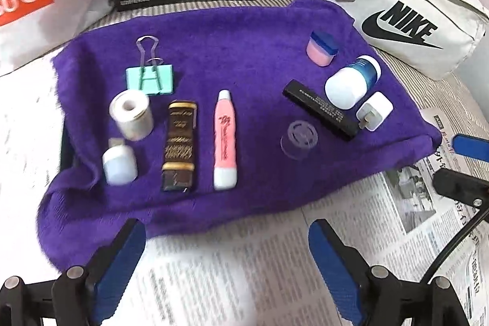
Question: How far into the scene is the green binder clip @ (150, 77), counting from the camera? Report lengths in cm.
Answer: 20.4

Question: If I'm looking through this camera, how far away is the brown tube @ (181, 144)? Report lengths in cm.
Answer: 18.2

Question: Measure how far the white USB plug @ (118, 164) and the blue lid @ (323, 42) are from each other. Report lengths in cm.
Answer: 23.2

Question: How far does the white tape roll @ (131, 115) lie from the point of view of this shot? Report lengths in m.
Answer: 0.167

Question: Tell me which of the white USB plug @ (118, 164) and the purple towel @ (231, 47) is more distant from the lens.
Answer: purple towel

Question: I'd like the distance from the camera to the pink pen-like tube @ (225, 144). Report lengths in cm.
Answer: 18.3

